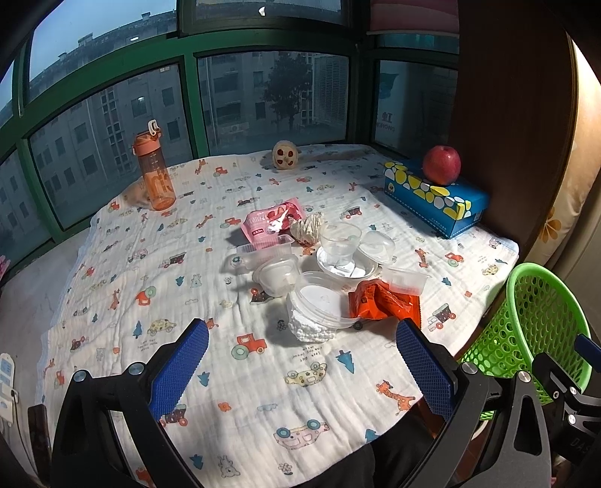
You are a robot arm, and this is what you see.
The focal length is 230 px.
1. So how far away from us is point <228, 237> in this picture? (in centimetres)
Roughly 43.0 cm.
2. Depth reading at point <210, 373>? (in centimetres)
Roughly 23.4 cm.
3. Need the farther of point <218, 119> and point <230, 327> from the camera.
Point <218, 119>.
4. Tell me the distance from the viewpoint to point <127, 355>. (in centimetres)
Roughly 23.9 cm.
5. What's the camera's distance to point <408, 95>? (in centimetres)
Roughly 78.1 cm.
6. Please report the distance between the lens and point <203, 345>. (in centimetres)
Roughly 10.4 cm.
